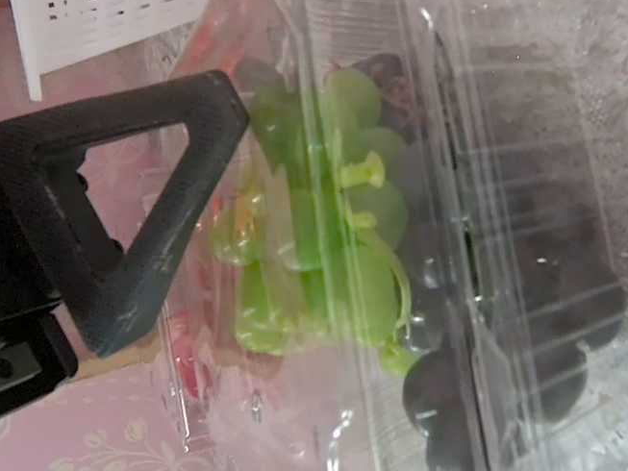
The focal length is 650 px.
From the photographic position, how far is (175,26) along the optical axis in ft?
1.393

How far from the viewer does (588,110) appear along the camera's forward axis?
0.472ft

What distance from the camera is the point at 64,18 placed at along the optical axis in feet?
1.132

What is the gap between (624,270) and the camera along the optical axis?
0.467 ft

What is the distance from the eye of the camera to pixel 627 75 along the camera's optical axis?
13.1cm

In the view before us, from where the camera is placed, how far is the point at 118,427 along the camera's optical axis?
0.781 metres

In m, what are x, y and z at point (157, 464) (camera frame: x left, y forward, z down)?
(0.165, 0.787, 0.237)

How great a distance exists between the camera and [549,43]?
15.2 centimetres

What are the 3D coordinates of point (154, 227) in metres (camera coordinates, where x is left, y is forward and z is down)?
(0.039, 0.179, -0.002)

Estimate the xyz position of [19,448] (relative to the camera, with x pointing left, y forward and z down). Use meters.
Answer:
(0.291, 0.752, 0.202)

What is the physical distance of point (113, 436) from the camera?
0.778 metres

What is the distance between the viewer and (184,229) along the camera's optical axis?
0.583 ft
